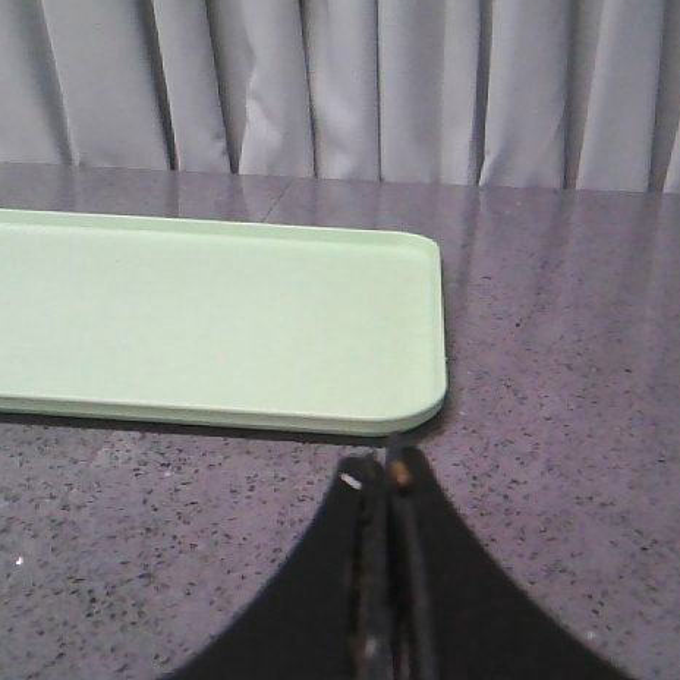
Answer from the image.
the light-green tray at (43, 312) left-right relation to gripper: left
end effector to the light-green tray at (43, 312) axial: 27.7 cm
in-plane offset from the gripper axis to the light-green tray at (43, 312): left: 18.5 cm and down: 7.1 cm
